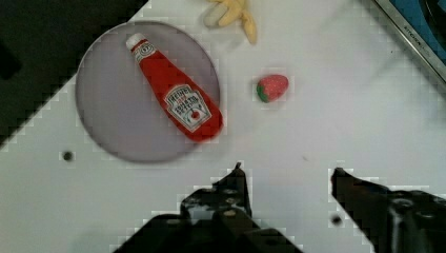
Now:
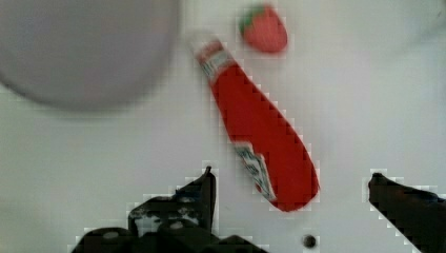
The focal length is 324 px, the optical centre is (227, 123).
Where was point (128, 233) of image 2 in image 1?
on the gripper
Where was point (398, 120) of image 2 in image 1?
[290, 66]
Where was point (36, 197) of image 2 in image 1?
[72, 163]
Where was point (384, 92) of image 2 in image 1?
[278, 49]
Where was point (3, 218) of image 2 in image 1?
[54, 181]
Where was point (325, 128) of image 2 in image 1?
[247, 80]
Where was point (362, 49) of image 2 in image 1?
[259, 25]
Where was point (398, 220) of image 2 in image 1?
on the gripper
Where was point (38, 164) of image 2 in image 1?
[69, 142]
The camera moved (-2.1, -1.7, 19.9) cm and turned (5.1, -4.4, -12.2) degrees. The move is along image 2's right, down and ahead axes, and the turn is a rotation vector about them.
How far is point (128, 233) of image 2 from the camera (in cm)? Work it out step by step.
Match in image 1: it moves with the camera, so can't triangulate
Estimated depth ≈ 9.8 cm
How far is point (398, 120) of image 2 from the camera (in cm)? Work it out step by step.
Match in image 1: (290, 66)
Lens distortion: small
Without the rotation = (290, 66) rotated by (-5.1, 4.4, 12.2) degrees = (323, 112)
Shift in x = 323 - 398 = -75 px
Pixels from centre = 323 - 227 = 96 px
Depth = (focal length × move right - pixels from centre × move ahead) / shift = (324 × (-2.1) - 96 × 19.9) / (-75) = (-680.4 - 1910.4) / (-75) = -2590.8 / (-75) = 34.5 cm
